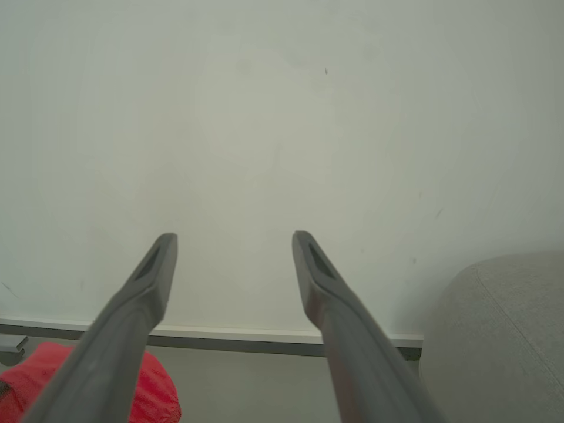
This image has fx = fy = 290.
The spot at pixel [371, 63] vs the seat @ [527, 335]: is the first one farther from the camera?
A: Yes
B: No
A
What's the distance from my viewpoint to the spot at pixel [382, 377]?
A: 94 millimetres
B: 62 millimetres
B
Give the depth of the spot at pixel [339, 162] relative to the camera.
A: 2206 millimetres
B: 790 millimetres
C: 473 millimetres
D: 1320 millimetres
C
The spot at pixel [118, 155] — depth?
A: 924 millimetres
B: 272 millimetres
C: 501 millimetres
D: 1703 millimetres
C
